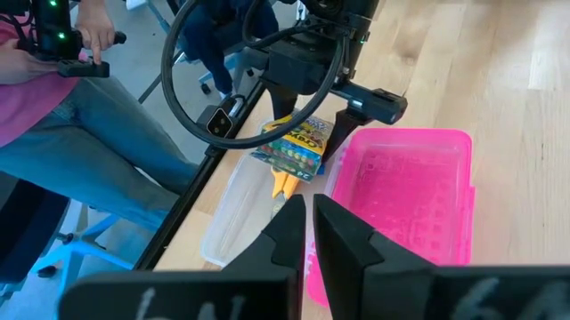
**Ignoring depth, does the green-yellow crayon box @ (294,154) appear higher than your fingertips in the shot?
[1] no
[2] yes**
[2] yes

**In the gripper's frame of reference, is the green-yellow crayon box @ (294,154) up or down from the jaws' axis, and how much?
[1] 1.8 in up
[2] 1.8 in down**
[2] 1.8 in down

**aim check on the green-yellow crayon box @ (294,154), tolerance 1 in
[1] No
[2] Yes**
[1] No

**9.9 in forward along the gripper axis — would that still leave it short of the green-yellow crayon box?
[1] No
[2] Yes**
[1] No

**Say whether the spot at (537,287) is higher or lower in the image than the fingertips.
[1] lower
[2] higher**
[1] lower

